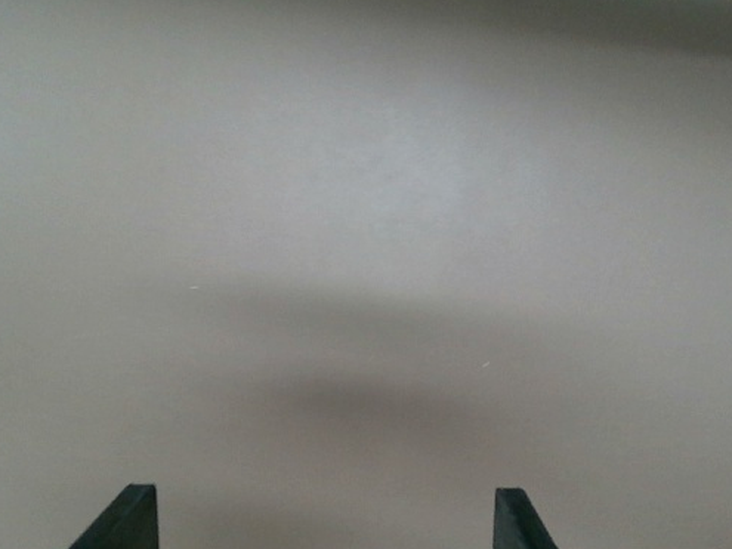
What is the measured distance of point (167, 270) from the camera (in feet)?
1.718

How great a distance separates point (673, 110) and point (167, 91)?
0.444 metres

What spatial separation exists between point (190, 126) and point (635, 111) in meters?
0.391

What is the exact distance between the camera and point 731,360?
0.508 metres

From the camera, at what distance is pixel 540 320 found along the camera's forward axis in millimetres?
512

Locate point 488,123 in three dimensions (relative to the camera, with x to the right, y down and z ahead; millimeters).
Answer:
(107, -132, 502)

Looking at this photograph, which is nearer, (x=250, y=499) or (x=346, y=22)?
(x=346, y=22)

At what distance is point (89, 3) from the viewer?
20.05 inches

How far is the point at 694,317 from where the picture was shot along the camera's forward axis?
50.7 cm

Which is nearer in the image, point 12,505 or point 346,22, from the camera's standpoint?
point 346,22

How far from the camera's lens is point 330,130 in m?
0.509

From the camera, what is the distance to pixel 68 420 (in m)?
0.537

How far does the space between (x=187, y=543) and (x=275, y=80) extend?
1.442ft

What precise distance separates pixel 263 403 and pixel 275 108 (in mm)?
267

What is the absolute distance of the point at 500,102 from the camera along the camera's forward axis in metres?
0.500

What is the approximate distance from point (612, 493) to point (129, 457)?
0.452 m

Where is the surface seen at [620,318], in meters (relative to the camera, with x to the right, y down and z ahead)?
(0.227, 0.040, 0.509)

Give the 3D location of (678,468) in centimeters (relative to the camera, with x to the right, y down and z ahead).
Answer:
(28.4, 17.7, 51.7)

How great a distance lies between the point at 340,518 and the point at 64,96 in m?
0.463

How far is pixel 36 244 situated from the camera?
1.730ft
